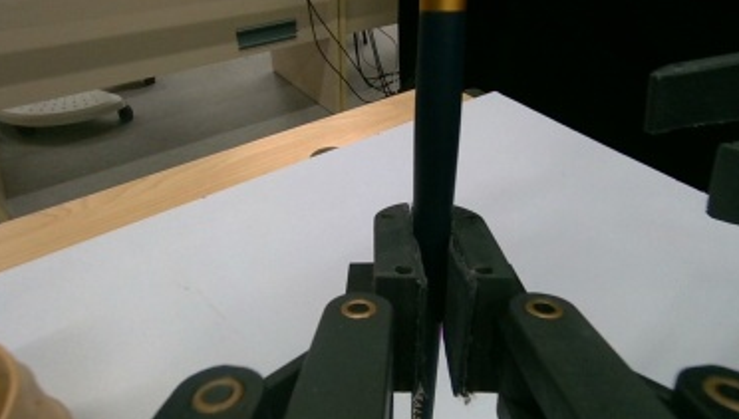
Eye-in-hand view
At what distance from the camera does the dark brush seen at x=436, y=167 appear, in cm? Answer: Somewhere near 8.6 centimeters.
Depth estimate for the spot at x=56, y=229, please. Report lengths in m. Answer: Its depth is about 0.394 meters.
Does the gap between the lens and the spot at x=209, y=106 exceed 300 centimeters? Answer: No.
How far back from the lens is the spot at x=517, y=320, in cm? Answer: Somewhere near 6.9 centimeters.
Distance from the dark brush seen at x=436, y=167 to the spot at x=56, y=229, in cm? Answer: ~42.8 centimeters
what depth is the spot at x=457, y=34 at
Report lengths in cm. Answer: Close to 7.6 centimeters.
